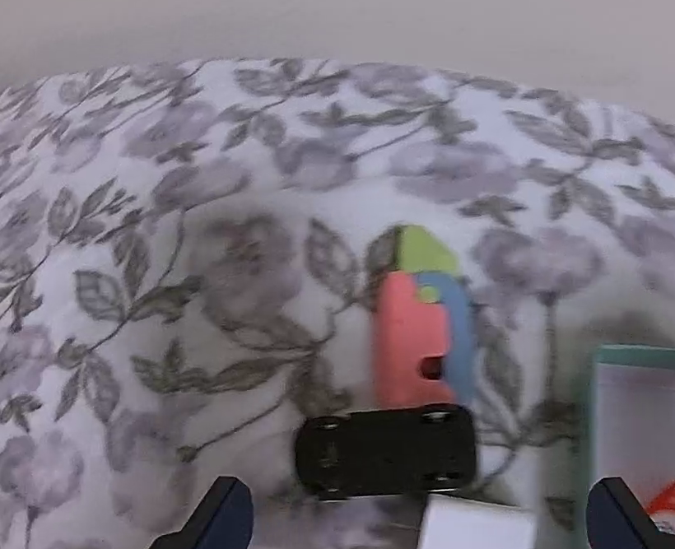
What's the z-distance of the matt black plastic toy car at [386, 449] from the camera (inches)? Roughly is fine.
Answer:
7 inches
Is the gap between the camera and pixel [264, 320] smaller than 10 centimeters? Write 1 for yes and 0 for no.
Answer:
0
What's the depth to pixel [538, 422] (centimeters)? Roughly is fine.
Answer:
21 centimeters
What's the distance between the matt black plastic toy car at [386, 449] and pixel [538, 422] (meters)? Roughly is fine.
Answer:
0.07 meters
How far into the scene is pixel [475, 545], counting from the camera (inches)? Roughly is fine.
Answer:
6 inches
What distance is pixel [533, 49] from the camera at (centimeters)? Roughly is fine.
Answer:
33 centimeters
